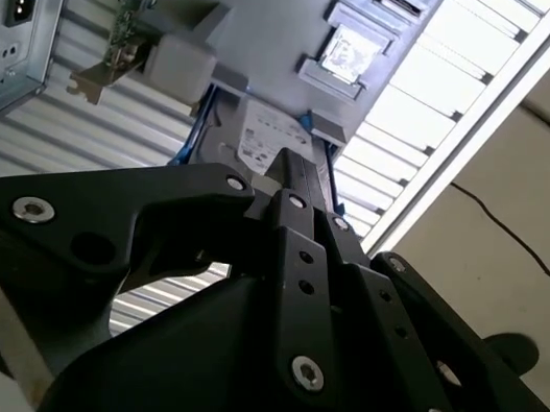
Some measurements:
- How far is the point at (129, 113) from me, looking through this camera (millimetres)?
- Approx. 369 millimetres.
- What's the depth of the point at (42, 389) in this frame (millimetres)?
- Approx. 62 millimetres.
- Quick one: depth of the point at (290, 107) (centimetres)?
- Approx. 35.6 centimetres.
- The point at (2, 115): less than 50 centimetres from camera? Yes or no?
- Yes.
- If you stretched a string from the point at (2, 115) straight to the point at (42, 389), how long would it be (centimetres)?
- Approx. 30.8 centimetres.
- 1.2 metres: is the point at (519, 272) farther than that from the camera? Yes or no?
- Yes.
